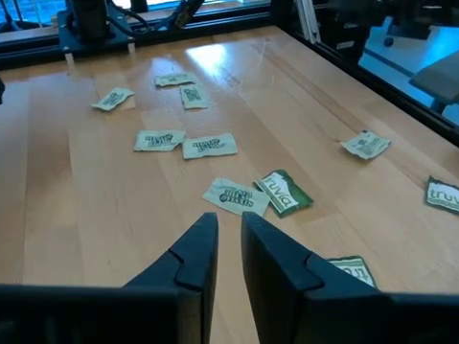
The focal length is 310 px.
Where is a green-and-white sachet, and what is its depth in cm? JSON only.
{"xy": [447, 196], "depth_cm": 29.8}
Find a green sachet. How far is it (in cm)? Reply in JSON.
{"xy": [289, 198], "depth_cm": 30.2}
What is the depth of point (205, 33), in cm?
59.3
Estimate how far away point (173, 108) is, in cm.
42.2
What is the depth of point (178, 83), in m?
0.468
